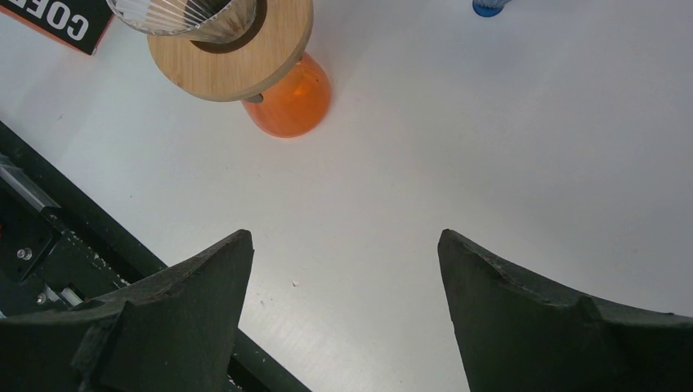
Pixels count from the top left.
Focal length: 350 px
Query: What's the depth to pixel (217, 368)?
(A) 60mm (B) 355mm (C) 196mm (D) 108mm
Result: (D)
Query: Depth comparison between pixel (59, 118) and pixel (641, 122): which is farther?
(A) pixel (641, 122) (B) pixel (59, 118)
Result: (B)
Query: Is pixel (157, 58) more remote from the camera than pixel (361, 321)?
(A) Yes (B) No
Result: (B)
Query: please estimate depth for pixel (387, 213)
(A) 841mm (B) 343mm (C) 1318mm (D) 537mm
Result: (B)
Query: camera to pixel (326, 356) distance pls
(A) 197mm (B) 334mm (C) 117mm
Result: (B)
